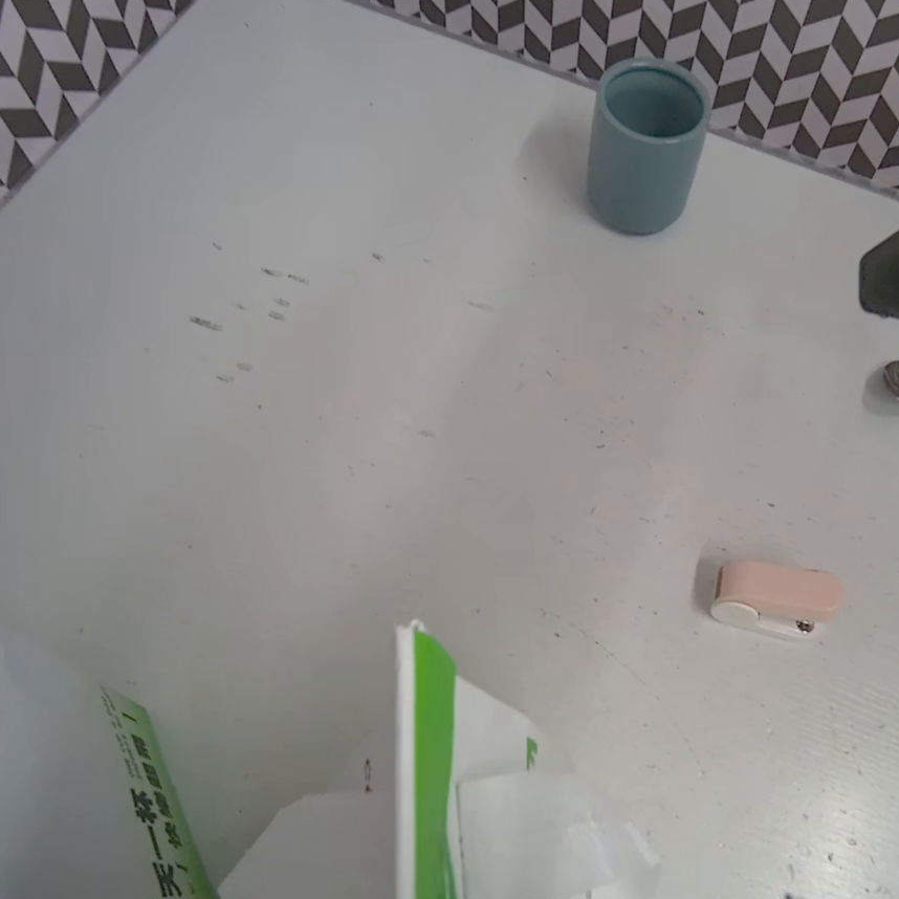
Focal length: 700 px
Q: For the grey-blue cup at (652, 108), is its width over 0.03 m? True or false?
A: True
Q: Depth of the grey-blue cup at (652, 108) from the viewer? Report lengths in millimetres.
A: 478
